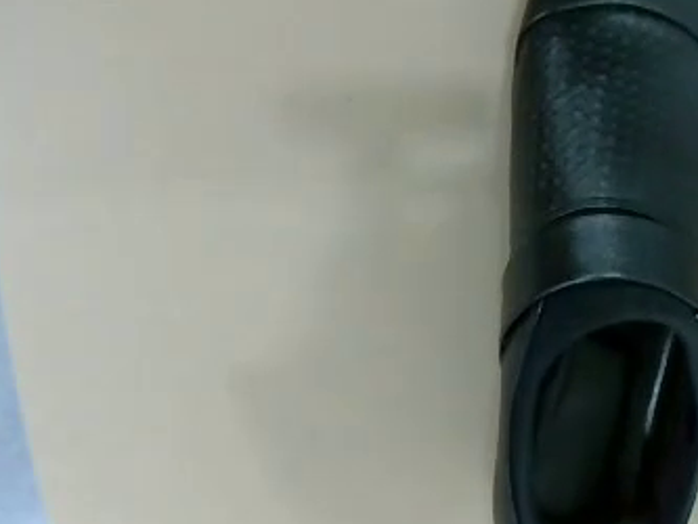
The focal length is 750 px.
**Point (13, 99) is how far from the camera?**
31.5 centimeters

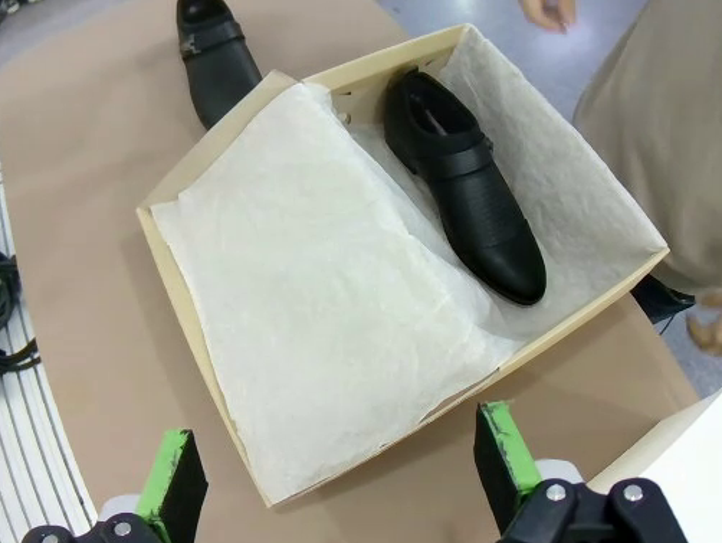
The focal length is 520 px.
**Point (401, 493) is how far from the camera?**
43.1 centimeters

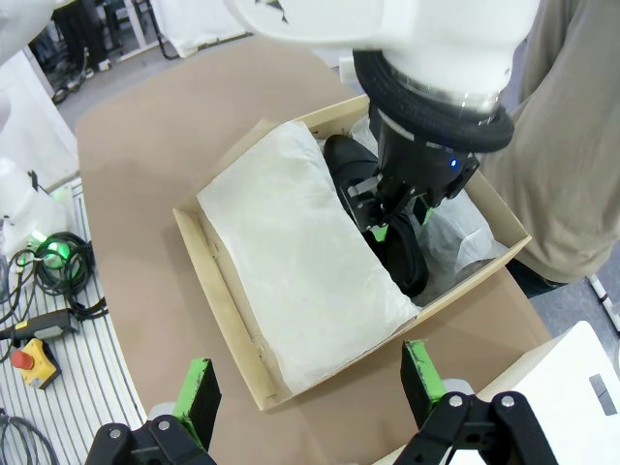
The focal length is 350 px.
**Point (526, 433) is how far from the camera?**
7.0 centimeters

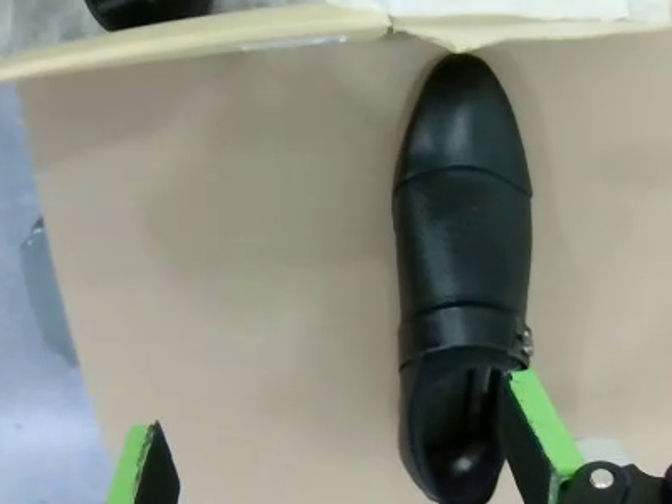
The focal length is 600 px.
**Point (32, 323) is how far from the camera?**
132.8 centimeters

